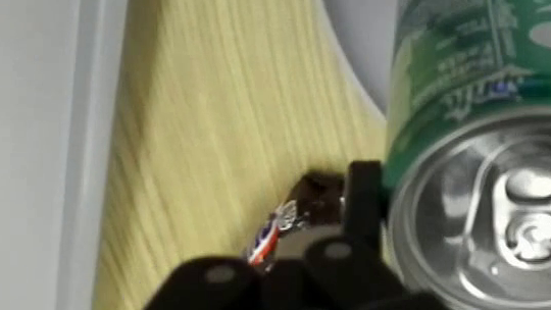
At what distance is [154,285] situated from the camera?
1.156 ft

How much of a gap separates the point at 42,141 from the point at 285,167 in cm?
9.6

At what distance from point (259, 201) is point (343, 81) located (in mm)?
68

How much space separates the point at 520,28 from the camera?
5.79 inches

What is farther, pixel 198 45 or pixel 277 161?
pixel 277 161

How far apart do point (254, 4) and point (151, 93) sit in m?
0.056

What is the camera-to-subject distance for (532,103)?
12.8 cm

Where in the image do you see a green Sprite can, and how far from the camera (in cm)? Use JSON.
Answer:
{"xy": [522, 15], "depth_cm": 15.1}

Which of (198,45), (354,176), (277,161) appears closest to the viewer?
(354,176)

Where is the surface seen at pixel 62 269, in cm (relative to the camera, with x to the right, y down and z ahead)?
(-9.1, 4.9, 34.3)

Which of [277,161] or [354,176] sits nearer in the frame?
[354,176]

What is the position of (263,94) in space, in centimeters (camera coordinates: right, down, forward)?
(-0.4, -2.4, 29.1)

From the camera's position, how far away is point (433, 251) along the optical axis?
0.144 metres

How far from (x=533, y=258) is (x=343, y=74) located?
15.3cm

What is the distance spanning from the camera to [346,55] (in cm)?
25.8

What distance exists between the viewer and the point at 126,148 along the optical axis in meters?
0.313

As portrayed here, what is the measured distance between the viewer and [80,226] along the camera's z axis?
315 mm

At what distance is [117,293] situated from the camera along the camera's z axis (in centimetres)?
35.7
